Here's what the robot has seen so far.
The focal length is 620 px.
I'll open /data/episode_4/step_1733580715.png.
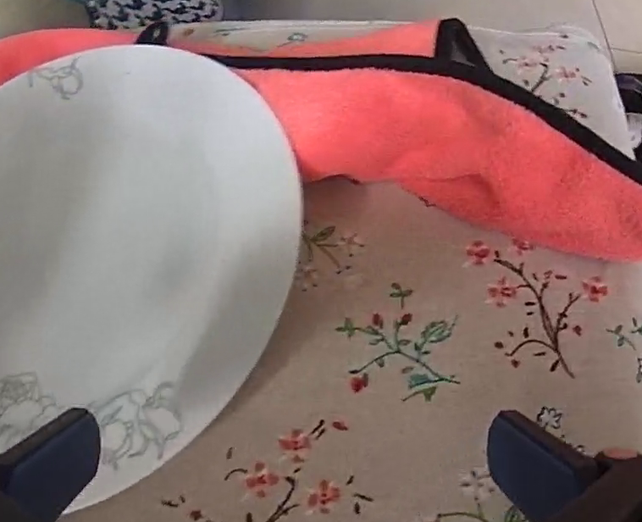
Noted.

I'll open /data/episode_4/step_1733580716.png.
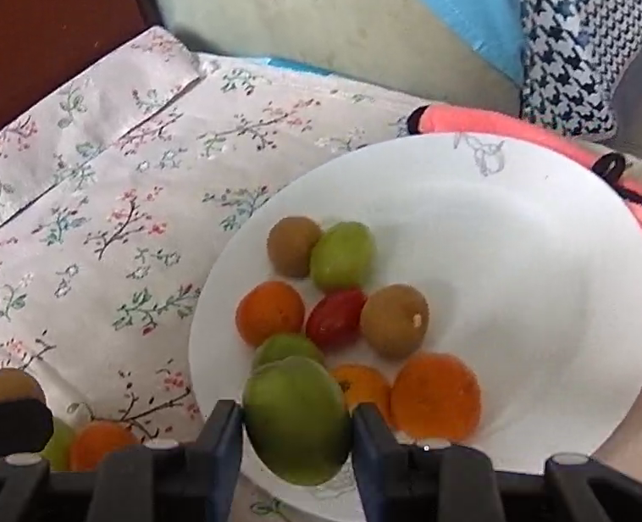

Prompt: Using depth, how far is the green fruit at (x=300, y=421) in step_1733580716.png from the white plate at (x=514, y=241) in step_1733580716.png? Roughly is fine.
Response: 0.18m

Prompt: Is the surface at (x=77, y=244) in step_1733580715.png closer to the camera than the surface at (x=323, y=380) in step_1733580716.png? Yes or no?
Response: no

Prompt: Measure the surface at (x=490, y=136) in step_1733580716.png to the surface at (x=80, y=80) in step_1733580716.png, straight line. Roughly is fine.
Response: 0.32m

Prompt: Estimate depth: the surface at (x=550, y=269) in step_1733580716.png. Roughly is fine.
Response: 0.27m

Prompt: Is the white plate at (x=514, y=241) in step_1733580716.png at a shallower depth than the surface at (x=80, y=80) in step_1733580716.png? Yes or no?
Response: yes

